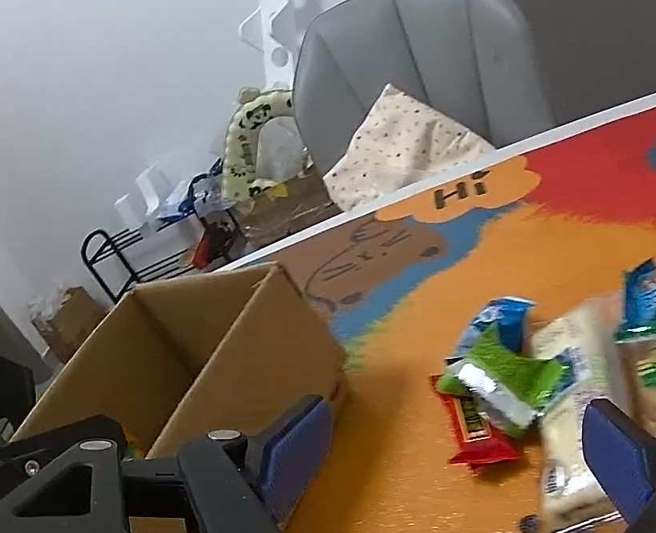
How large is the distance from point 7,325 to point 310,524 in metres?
2.89

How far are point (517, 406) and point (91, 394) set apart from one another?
0.929ft

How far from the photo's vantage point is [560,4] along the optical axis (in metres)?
1.71

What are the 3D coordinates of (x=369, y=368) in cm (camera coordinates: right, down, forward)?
(2.6, 6.8, 39.1)

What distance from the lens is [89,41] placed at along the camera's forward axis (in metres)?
2.03

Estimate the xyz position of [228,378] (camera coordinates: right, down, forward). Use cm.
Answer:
(-5.0, 5.4, 28.9)

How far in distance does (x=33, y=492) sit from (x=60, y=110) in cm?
246.1

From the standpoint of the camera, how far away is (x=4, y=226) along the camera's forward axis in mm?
2556

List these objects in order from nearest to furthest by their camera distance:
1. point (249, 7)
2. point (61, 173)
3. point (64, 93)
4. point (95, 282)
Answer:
1. point (249, 7)
2. point (64, 93)
3. point (61, 173)
4. point (95, 282)

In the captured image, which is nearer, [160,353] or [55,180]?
[160,353]

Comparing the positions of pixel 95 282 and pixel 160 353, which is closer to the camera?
pixel 160 353

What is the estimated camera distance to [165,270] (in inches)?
97.90

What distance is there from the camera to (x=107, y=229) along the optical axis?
2.48m

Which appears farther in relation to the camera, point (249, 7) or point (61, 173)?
point (61, 173)

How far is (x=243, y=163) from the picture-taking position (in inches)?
71.51

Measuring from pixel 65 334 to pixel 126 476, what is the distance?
2.73 m

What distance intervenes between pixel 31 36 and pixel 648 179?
7.703 feet

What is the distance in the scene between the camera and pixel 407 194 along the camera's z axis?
591mm

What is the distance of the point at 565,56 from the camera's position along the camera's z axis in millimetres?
1806

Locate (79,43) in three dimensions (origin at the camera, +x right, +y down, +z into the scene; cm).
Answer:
(-99.1, -83.3, 204.1)

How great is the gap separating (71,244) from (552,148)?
245.5 cm

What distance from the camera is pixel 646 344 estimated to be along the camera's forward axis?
9.99 inches

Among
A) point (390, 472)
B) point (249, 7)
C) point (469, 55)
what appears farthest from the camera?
point (249, 7)
